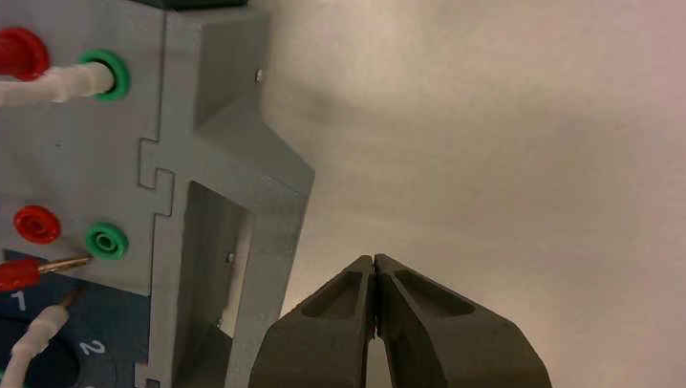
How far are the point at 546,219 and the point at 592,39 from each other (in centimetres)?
8.9

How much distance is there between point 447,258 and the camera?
0.750ft

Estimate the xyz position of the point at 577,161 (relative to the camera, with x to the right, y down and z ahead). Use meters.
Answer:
(0.116, -0.016, 0.198)

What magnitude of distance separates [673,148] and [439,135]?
11.1cm

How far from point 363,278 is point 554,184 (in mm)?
139

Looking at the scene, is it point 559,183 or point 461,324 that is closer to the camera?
point 461,324

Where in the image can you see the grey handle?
(226,246)

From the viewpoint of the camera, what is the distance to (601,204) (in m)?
0.206

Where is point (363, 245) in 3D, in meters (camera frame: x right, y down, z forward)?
(0.012, 0.029, 0.230)

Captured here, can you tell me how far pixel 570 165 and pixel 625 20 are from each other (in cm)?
6.7

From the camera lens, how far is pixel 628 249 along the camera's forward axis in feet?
0.709

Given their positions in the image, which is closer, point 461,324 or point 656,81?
point 461,324

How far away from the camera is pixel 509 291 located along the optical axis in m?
0.235

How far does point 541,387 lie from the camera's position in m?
0.068

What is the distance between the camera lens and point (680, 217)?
205 millimetres

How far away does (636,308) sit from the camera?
232 mm

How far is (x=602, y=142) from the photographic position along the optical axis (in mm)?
193
